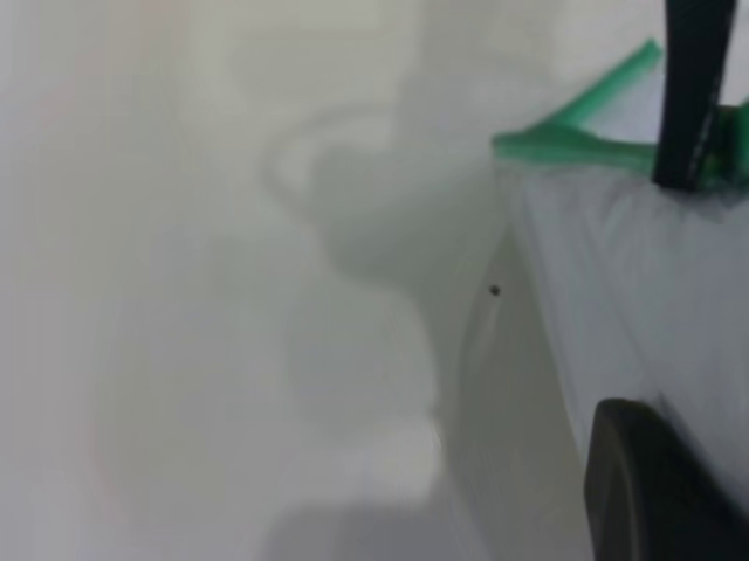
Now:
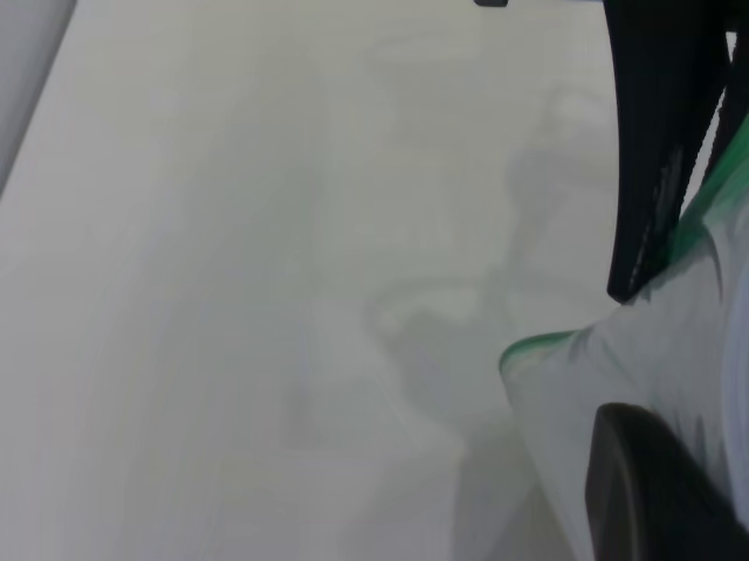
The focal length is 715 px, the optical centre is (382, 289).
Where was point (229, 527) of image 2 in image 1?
[63, 439]
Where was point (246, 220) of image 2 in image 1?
[37, 41]
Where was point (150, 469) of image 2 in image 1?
out of view
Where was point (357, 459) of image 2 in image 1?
[212, 343]
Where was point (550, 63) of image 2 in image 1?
out of view
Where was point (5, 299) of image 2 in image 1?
out of view
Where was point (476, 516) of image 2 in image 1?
[355, 393]
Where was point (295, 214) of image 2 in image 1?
[102, 28]
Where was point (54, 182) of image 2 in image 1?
out of view
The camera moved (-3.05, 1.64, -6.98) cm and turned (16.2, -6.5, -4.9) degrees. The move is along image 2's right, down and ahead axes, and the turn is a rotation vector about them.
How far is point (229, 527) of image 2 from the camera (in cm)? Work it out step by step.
Same point in image 1: (63, 439)
Lens distortion: small
Corrected for the turn = (63, 439) rotated by (-16.2, 6.5, 4.9) degrees = (109, 629)
Shift in x = 109 - 229 = -120 px
Pixels from centre = 109 - 382 = -273 px
Depth = (focal length * move right - pixels from centre * move ahead) / shift = (715 * (-3.05) - (-273) * (-6.98)) / (-120) = (-2180.75 - 1905.54) / (-120) = -4086.29 / (-120) = 34.1 cm
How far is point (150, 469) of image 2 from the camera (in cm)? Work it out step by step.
Same point in image 1: out of view, so can't triangulate
Depth ≈ 36.2 cm
